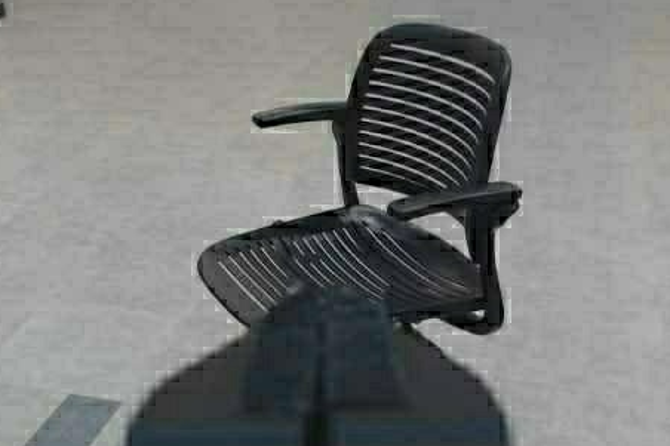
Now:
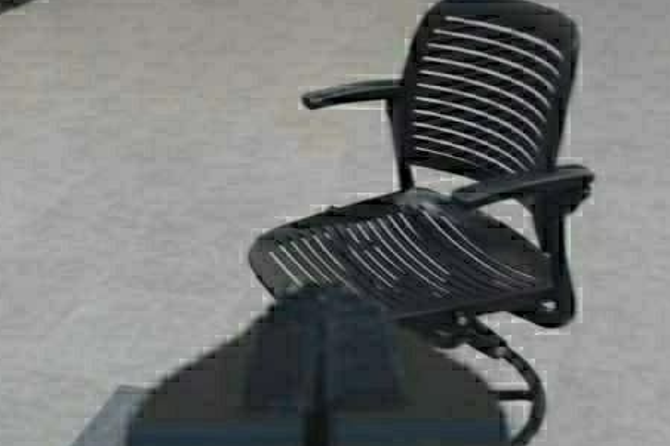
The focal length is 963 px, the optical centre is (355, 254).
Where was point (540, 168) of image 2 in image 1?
[471, 183]
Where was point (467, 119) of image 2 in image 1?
[407, 139]
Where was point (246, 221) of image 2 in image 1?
[197, 237]
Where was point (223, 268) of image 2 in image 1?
[173, 284]
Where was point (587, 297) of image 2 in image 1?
[519, 312]
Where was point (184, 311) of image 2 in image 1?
[134, 325]
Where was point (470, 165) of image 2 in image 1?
[410, 183]
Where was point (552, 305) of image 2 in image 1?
[481, 314]
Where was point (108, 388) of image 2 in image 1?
[58, 398]
